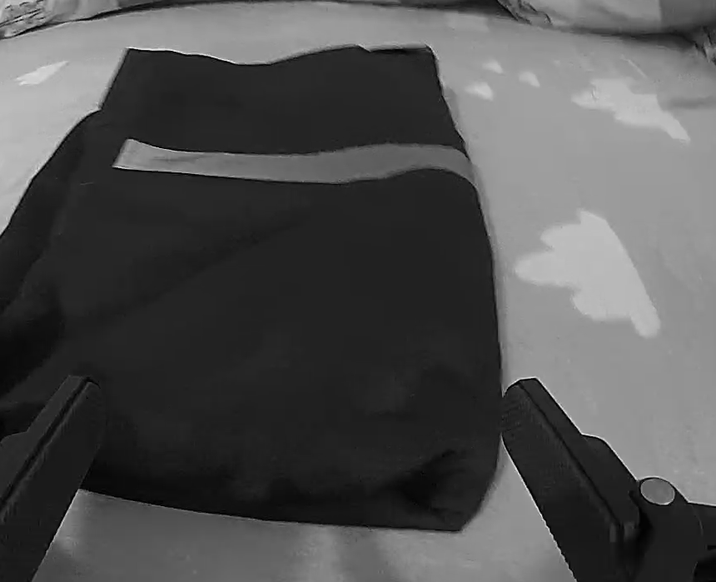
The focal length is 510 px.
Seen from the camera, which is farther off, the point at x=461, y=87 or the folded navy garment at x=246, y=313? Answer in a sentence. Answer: I think the point at x=461, y=87.
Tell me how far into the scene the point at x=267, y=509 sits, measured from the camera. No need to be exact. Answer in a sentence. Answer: I'd say 187 mm.
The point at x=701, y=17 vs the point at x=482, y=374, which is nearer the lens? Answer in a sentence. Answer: I'd say the point at x=482, y=374.
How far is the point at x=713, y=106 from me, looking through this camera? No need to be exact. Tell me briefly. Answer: Roughly 479 mm.
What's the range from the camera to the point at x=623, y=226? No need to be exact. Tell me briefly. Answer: Roughly 329 mm.
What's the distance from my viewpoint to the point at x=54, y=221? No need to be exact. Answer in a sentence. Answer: Its depth is about 257 mm.
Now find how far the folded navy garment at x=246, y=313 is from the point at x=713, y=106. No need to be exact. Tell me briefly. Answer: Close to 591 mm.
